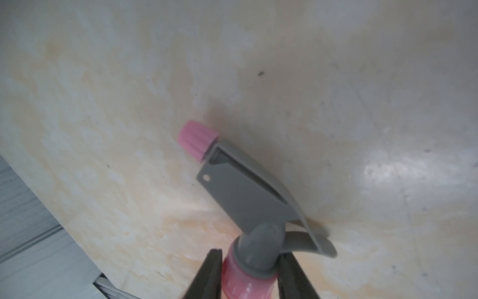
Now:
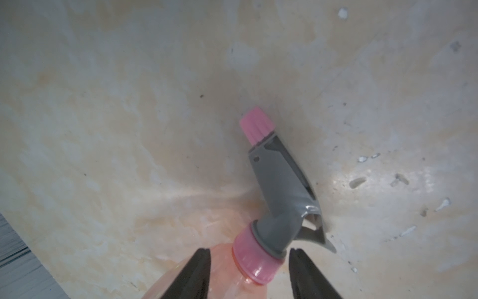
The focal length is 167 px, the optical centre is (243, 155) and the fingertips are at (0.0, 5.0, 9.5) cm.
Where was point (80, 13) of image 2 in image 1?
out of view
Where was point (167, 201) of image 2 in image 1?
[200, 203]
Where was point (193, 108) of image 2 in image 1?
[245, 91]
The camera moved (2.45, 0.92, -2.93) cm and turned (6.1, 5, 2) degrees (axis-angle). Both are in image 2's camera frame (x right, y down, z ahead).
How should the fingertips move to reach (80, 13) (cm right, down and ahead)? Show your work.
Same point in image 1: out of view, so can't triangulate
Estimated depth ≈ 9.8 cm
Right of the camera ≈ -9.5 cm
Down from the camera ≈ -7.8 cm
From the fingertips = (right, down, depth) − fingertips = (-9.5, -7.8, 9.8) − (0.0, 5.0, 9.5) = (-9.5, -12.8, 0.3) cm
Would closing now pinch that exact spot? no
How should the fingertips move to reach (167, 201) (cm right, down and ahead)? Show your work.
Same point in image 1: (200, 203)
Lens distortion: small
With the camera's turn undone = (200, 203) rotated by (-6.1, -5, -2) degrees = (184, 226)
Parallax in y = 226 − 201 = 25 px
Pixels from centre = 226 − 155 = 71 px
Depth = (focal length × move down − pixels from centre × move ahead) ÷ parallax = (167 × 0.92 − 71 × (-2.93)) ÷ 25 = (153.64 − (-208.03)) ÷ 25 = 361.67 ÷ 25 = 14.5 cm
Right of the camera ≈ -6.6 cm
Down from the camera ≈ 3.7 cm
From the fingertips = (right, down, depth) − fingertips = (-6.6, 3.7, 14.5) − (0.0, 5.0, 9.5) = (-6.6, -1.3, 5.0) cm
Would closing now pinch that exact spot? no
